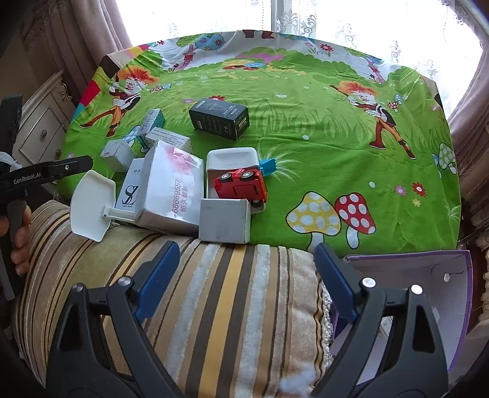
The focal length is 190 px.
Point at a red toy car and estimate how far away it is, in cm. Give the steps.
Location: (241, 183)
Edges: (214, 187), (266, 187)
Apparent span = 266 - 214 = 52 px
Actual span ~ 5.5 cm
Distance = focal length * actual span / apparent span = 190 * 5.5 / 52 = 20.1 cm
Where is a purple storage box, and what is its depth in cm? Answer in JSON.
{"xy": [398, 271], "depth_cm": 18.7}
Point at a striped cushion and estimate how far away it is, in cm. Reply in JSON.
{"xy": [240, 319], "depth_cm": 10.2}
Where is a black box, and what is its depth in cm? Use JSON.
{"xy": [225, 119], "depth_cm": 24.3}
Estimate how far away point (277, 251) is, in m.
0.172
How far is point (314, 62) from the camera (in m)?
0.431
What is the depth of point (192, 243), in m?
0.163
